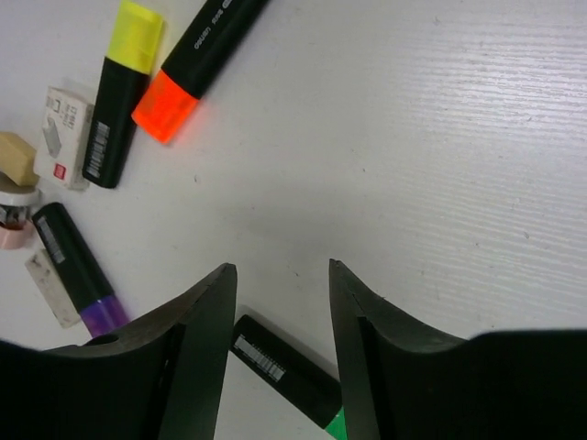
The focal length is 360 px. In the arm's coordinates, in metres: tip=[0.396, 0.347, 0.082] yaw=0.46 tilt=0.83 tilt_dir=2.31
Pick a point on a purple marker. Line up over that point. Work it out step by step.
Purple marker: at (88, 288)
Spot straight below the gripper: (313, 250)
Gap right in the picture ~ -0.144 m
Gap up in the picture ~ -0.027 m
Picture right, in the arm's axes = (cos(yaw), sin(yaw)) = (cos(0.46), sin(0.46)) = (0.896, 0.444)
Picture up, in the arm's axes = (-sin(yaw), cos(yaw)) = (-0.444, 0.896)
Move = gap right * picture right + gap up * picture up = -0.144 * (0.896, 0.444) + (-0.027) * (-0.444, 0.896) = (-0.117, -0.088) m
New position = tip + move = (0.396, 0.347) + (-0.117, -0.088) = (0.279, 0.259) m
Length of the move = sqrt((-0.117)**2 + (-0.088)**2) = 0.146 m
Lined up to begin with (within 0.02 m)? 0.146 >= 0.02, so no
